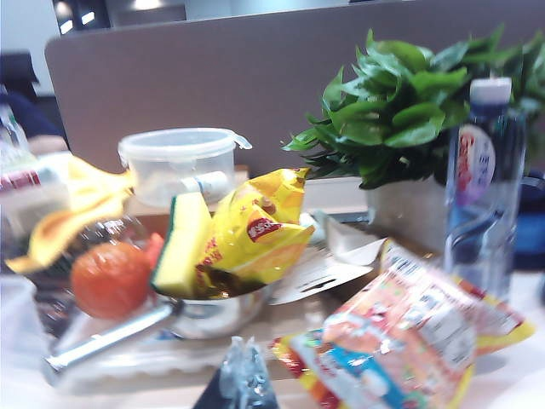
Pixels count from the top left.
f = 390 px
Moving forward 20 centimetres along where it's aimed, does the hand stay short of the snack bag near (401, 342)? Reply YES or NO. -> NO
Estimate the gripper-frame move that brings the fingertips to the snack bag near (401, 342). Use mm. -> It's 93 millimetres to the right, 143 millimetres down and 121 millimetres forward.
